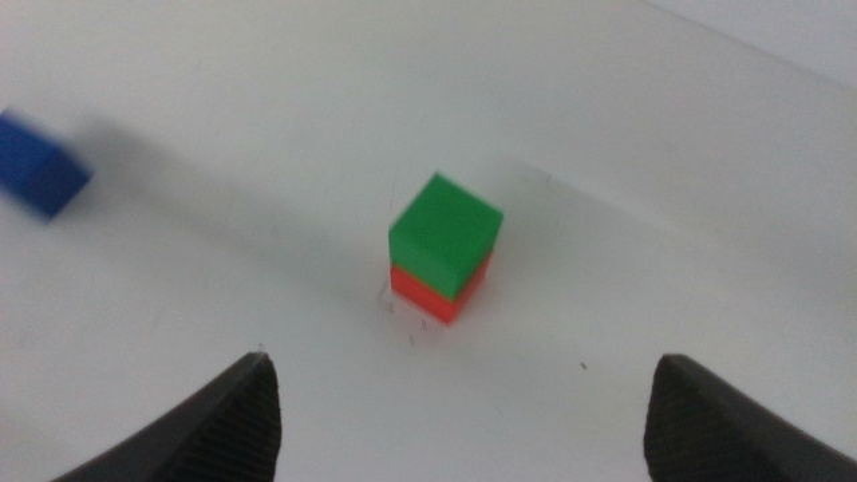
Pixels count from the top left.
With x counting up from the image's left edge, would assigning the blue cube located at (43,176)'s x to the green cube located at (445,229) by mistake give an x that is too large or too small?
too small
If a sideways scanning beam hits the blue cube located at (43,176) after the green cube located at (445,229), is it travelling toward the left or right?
left
